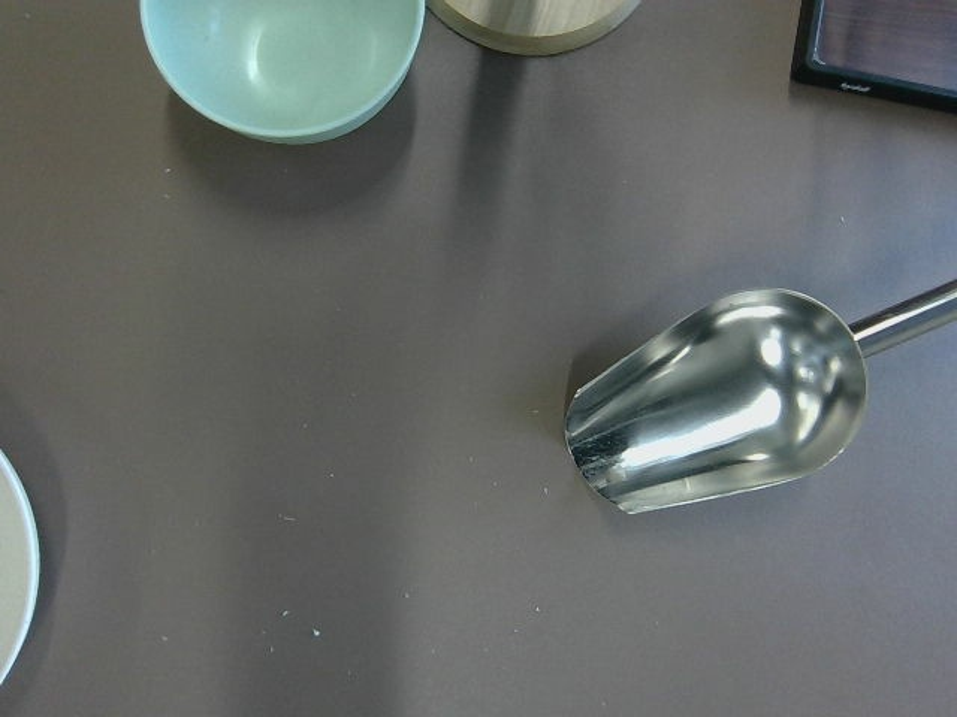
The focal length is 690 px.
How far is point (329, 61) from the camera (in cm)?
38.0
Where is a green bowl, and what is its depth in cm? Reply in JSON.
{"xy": [281, 60], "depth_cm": 37.9}
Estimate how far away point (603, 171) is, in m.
0.391
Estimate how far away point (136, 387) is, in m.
0.375
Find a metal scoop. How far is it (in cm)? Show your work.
Location: (718, 395)
Opposite edges: (746, 292), (787, 482)
Size in the image = √((787 - 746)² + (482 - 292)²) = 194 px
Real size ≈ 10.5 cm
Depth = focal length × real size / size in the image = 690 × 10.5 / 194 = 37.3 cm
